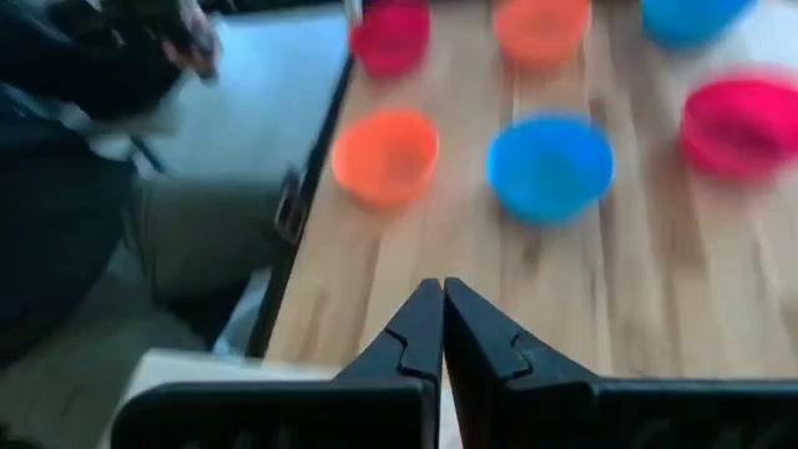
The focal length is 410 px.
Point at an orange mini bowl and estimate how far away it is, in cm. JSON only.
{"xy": [387, 145], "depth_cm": 48.7}
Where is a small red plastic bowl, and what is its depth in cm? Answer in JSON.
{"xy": [741, 110], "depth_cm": 42.1}
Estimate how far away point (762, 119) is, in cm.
41.4
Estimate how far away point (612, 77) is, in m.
0.496
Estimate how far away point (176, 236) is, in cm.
65.7
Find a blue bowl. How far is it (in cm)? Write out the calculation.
Position in the image: (550, 155)
Edges: (500, 200), (600, 131)
Apparent size = sqrt((600 - 500)**2 + (200 - 131)**2) = 121 px
True size ~ 12.1 cm
Distance from the camera = focal length * true size / apparent size = 410 * 12.1 / 121 = 41.0 cm
